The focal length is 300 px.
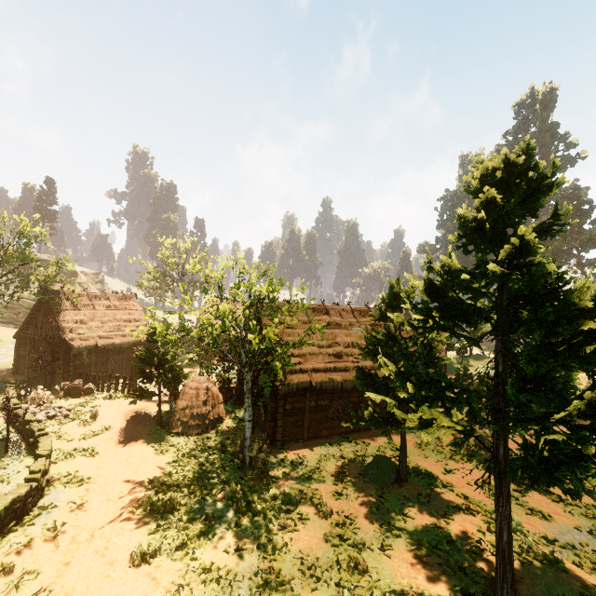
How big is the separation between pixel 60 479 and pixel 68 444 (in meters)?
3.62

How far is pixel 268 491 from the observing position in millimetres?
12664

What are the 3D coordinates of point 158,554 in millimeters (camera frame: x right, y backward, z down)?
(-4376, -9367, 8065)

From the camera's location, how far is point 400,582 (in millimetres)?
8352

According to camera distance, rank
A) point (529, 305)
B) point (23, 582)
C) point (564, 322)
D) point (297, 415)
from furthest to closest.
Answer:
point (297, 415), point (23, 582), point (529, 305), point (564, 322)

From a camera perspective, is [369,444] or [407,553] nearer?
[407,553]

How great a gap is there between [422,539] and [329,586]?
11.6 feet

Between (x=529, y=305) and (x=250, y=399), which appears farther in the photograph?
(x=250, y=399)

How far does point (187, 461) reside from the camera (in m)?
14.6

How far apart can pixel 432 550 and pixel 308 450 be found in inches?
305

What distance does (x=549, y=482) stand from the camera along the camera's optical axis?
544 cm

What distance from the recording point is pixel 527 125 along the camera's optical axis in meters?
73.3

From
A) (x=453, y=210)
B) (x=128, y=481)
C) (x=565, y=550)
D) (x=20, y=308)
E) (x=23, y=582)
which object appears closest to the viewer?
(x=23, y=582)

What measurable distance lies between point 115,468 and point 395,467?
13229mm

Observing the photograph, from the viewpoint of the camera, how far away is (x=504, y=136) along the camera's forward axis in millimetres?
77250

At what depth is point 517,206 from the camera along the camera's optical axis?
21.6 ft

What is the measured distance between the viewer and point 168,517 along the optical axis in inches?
428

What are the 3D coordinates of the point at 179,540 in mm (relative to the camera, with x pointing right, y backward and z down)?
(-3972, -9969, 8115)

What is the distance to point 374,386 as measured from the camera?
13.7m

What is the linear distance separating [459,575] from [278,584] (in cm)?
504

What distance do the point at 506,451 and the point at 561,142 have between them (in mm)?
91084

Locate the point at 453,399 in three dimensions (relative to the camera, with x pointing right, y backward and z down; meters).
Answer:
(3.80, -7.30, 2.50)

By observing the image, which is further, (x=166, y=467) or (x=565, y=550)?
(x=166, y=467)
